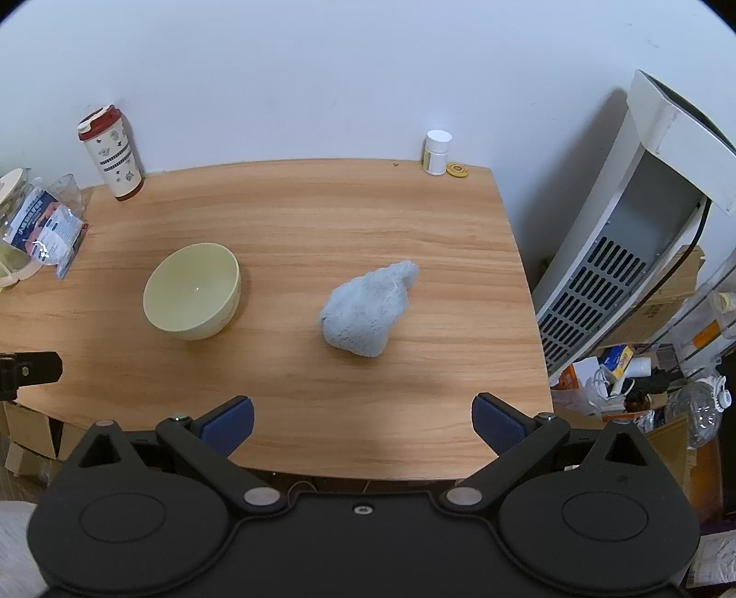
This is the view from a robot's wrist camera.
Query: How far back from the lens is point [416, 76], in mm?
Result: Estimated at 419 millimeters.
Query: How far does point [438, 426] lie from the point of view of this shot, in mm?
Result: Approximately 347 millimeters.
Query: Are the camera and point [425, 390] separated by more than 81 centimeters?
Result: no
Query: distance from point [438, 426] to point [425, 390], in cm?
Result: Somewhere around 4.3 centimeters.
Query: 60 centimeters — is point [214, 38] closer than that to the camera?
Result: yes
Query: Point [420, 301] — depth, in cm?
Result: About 43.3 centimeters from the camera.
